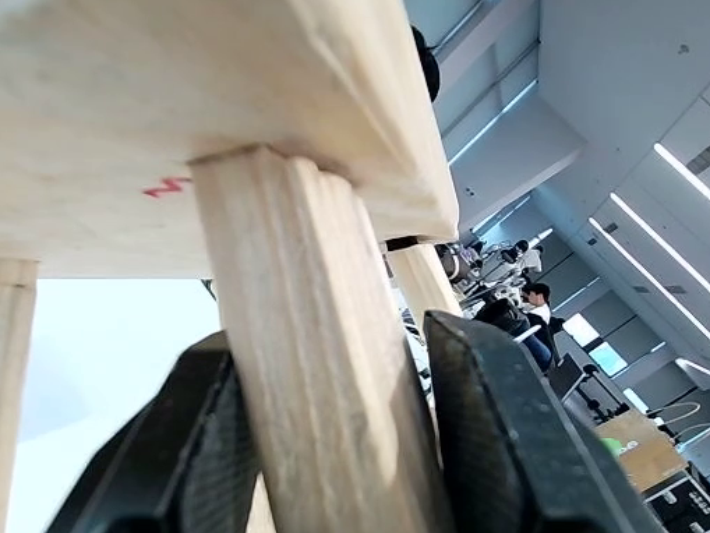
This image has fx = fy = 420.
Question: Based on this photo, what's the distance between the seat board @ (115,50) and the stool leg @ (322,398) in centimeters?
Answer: Best guess: 5.0 cm.

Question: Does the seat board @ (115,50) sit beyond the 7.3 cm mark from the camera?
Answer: No

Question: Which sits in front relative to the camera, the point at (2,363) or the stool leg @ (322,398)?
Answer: The stool leg @ (322,398) is nearer.

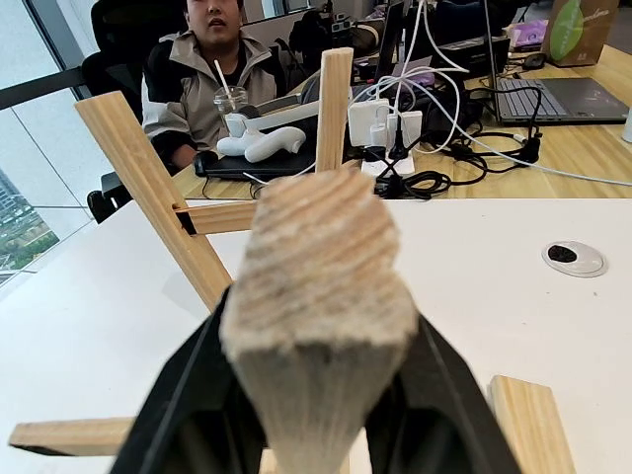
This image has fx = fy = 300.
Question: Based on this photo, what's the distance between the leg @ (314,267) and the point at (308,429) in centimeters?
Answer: Best guess: 3.7 cm.

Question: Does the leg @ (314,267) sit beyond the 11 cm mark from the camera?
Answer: No

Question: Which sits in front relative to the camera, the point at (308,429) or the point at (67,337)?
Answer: The point at (308,429) is nearer.

